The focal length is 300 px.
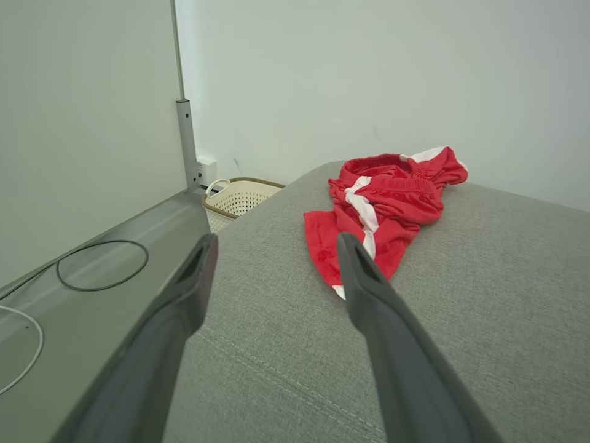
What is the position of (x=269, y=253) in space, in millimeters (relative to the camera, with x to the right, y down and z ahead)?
(-30, 35, 332)

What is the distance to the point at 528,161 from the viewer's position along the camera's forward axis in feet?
1.968

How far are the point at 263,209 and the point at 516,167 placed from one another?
53.2 centimetres

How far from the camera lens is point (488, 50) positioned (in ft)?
1.840

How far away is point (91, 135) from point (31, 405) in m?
0.554

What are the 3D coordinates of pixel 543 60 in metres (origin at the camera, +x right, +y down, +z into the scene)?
(0.442, -0.285, 0.530)

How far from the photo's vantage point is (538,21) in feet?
1.679

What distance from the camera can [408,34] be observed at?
60.8 centimetres

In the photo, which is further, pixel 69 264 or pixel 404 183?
pixel 69 264

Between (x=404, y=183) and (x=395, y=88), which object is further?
(x=395, y=88)

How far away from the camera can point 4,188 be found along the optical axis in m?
0.527

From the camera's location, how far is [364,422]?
0.205 m

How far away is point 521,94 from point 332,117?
14.94 inches

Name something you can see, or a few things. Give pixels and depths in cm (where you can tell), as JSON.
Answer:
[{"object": "white cable", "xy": [42, 339]}, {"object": "shorts", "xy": [388, 207], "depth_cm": 33.1}]

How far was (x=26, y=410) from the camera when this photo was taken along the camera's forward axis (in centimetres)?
44.0

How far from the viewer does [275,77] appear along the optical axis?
0.778m

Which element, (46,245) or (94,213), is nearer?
(46,245)

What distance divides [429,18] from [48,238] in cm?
94.3
